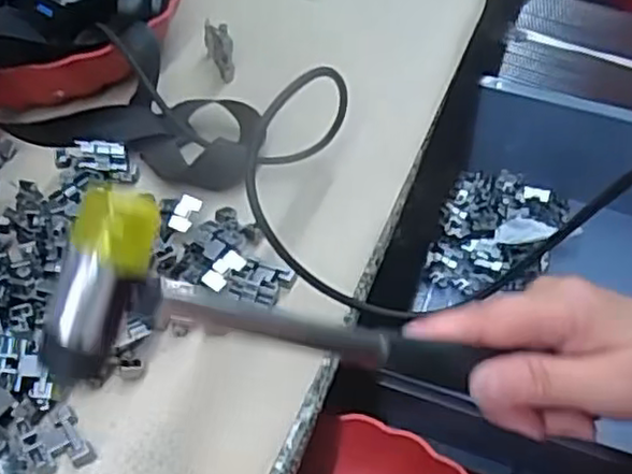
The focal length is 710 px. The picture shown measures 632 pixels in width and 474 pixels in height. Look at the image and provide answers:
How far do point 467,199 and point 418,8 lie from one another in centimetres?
25.9

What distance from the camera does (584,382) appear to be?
0.28 m

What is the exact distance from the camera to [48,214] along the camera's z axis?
1.308 feet

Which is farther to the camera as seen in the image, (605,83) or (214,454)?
(605,83)

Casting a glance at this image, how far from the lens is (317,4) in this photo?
65.6 cm

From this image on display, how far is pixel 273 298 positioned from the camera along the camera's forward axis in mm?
399

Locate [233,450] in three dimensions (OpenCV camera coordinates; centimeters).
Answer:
(-4.1, 10.7, 34.1)

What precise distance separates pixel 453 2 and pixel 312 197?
27.2cm

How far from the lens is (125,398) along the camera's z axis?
1.168 ft

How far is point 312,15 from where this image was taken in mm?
657

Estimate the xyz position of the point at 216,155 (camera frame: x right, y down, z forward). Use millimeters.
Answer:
(-66, -51, 470)

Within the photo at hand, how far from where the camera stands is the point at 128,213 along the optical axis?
214 mm

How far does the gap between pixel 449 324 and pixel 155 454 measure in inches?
6.29

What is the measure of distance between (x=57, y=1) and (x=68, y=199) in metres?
0.14

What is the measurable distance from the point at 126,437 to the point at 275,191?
0.20m

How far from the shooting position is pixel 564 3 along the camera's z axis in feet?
3.83

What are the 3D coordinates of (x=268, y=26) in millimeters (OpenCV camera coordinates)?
(-44, -184, 658)

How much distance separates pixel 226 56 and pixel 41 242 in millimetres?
223

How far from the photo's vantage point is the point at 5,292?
1.203 feet
